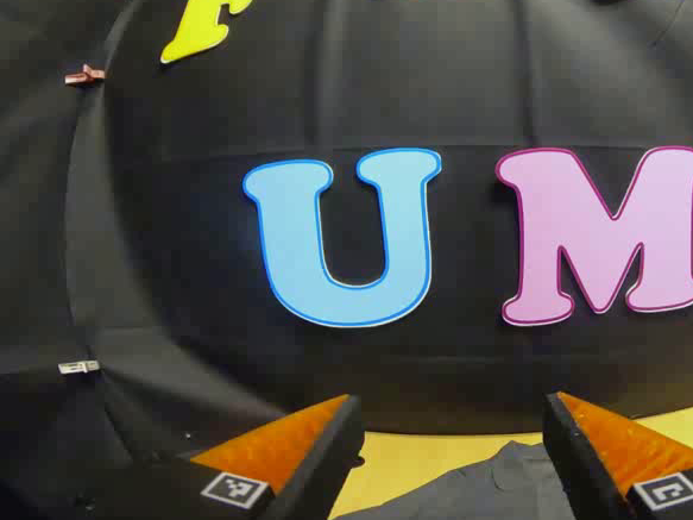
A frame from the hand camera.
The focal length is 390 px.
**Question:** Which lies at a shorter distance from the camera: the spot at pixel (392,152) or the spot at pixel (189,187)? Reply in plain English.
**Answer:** That's the spot at pixel (392,152).

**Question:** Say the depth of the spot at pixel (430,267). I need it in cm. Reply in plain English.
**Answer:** The spot at pixel (430,267) sits about 58.0cm away.

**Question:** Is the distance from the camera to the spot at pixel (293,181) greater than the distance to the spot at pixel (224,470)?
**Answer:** yes

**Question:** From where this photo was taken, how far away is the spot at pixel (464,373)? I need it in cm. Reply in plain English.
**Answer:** Roughly 61.8cm.

